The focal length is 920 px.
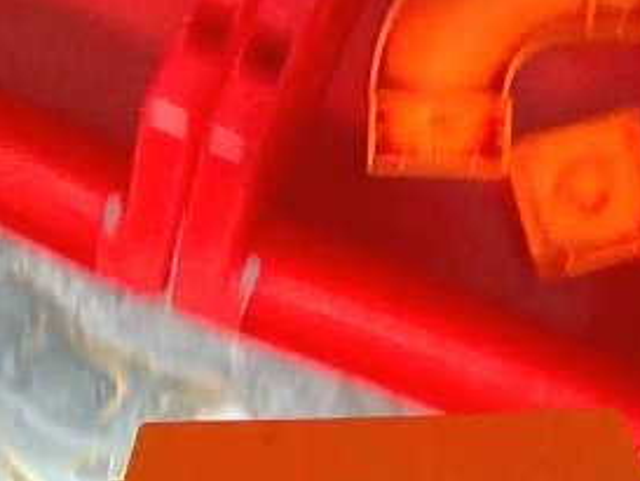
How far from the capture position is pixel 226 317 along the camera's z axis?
0.190 metres

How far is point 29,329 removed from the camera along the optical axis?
23.2 centimetres

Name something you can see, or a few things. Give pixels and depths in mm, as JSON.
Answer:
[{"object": "red tray", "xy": [371, 320], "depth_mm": 182}, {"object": "curved orange arch", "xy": [512, 24], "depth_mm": 199}, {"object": "small square orange brick", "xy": [591, 193], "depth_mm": 207}]

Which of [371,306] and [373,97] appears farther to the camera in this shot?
[373,97]

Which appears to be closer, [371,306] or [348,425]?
[348,425]

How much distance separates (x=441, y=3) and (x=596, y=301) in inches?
3.23

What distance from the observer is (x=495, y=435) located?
8.6cm

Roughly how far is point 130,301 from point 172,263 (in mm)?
51

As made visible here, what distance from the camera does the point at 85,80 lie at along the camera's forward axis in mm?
223

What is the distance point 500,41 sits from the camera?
200 mm

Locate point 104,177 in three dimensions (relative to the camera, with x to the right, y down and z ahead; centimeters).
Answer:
(-4.3, -1.3, 18.5)

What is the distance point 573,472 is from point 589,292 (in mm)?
147

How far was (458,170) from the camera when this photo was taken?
7.99 inches

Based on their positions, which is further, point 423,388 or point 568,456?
point 423,388

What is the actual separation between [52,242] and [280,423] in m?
0.119

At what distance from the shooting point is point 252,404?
9.15 inches

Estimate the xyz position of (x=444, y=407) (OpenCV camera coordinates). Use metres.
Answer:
(0.026, 0.035, 0.194)

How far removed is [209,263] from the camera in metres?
0.175
